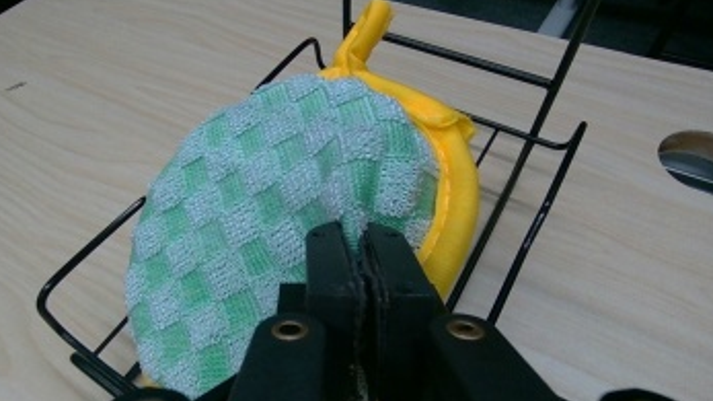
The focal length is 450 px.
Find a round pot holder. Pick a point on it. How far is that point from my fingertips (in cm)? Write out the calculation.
Where the fingertips would meet: at (346, 258), depth ≈ 11.2 cm
Round pot holder: at (338, 147), depth ≈ 11.6 cm
Forward = object depth - fingertip depth = 11.6 - 11.2 = 0.4 cm
Right of the fingertips ≈ -0.2 cm
Down from the fingertips ≈ -2.9 cm
Straight-line distance = √(forward² + right² + down²) = √(0.4² + (-0.2)² + (-2.9)²) = 2.9 cm
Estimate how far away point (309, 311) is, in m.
0.078
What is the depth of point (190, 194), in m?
0.144
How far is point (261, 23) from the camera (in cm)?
35.9
